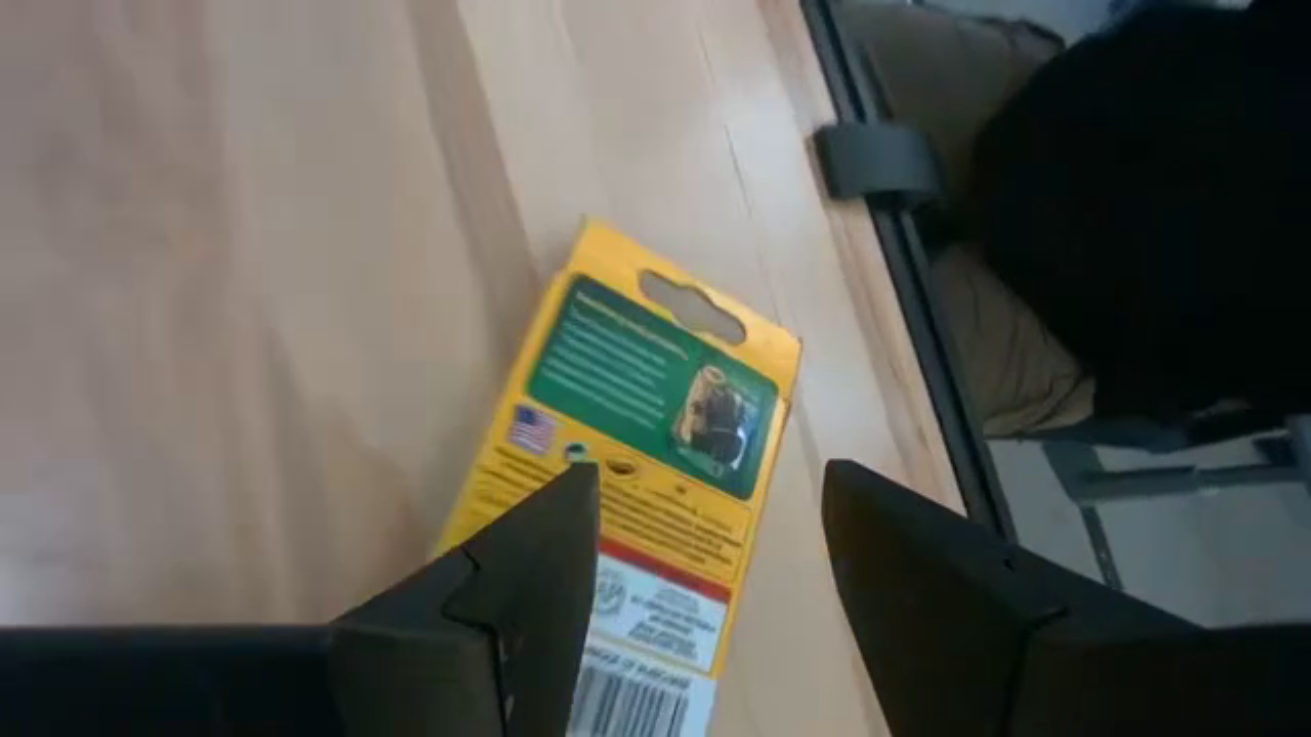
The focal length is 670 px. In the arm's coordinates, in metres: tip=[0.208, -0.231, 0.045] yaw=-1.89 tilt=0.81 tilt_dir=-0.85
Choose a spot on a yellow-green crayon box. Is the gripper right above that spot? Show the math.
Yellow-green crayon box: at (658, 400)
Where the gripper would land: (615, 518)
Offset right in the picture ≈ 0.010 m
Offset up in the picture ≈ 0.028 m
Picture right, in the arm's axes = (cos(yaw), sin(yaw)) = (cos(-1.89), sin(-1.89)) = (-0.314, -0.949)
Picture up, in the arm's axes = (-sin(yaw), cos(yaw)) = (0.949, -0.314)
Move = offset right * picture right + offset up * picture up = 0.010 * (-0.314, -0.949) + 0.028 * (0.949, -0.314) = (0.023, -0.018) m
New position = tip + move = (0.208, -0.231) + (0.023, -0.018) = (0.231, -0.249) m
Length of the move = sqrt(0.023^2 + (-0.018)^2) = 0.029 m
Lined up (within 0.02 m)? 0.029 >= 0.02, so no
